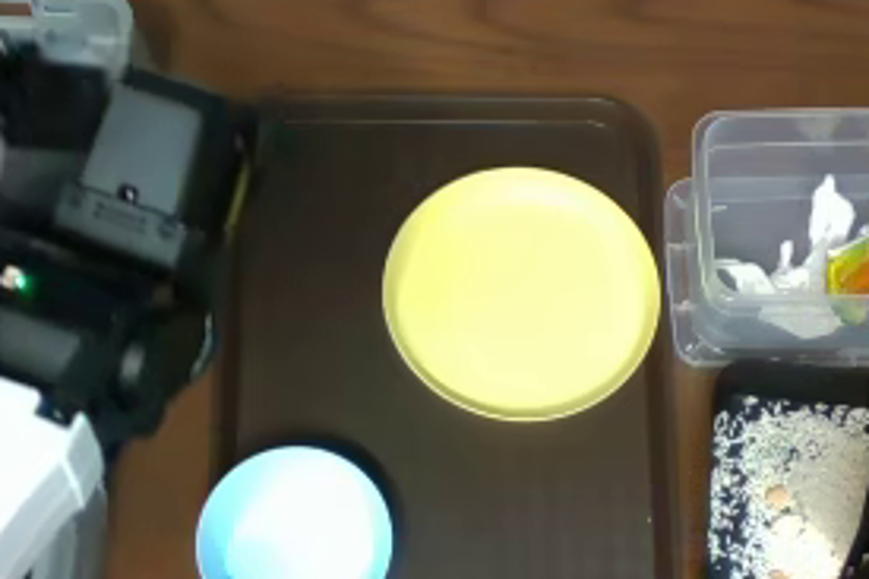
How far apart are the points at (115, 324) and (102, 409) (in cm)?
3.1
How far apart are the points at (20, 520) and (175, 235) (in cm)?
12.6
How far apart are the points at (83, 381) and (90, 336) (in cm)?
1.6
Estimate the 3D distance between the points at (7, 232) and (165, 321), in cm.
6.4
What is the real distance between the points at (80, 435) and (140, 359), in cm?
3.3
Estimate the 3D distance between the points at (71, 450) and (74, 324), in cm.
4.2
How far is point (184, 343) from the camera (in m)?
0.53
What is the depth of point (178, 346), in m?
0.52
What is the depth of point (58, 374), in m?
0.47
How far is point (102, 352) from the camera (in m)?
0.47
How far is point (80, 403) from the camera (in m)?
0.46
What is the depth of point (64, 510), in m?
0.49
